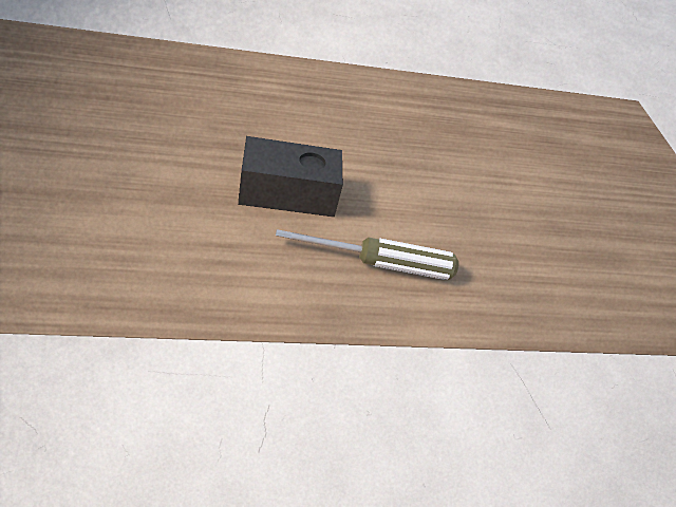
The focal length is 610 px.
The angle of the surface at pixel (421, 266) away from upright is 22°.
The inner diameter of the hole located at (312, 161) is 0.7 in.
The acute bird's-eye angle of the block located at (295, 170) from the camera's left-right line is 1°.
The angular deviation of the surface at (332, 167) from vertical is 90°.
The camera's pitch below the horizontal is 46°.
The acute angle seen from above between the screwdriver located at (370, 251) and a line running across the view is 5°.
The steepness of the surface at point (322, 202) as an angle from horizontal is 90°.
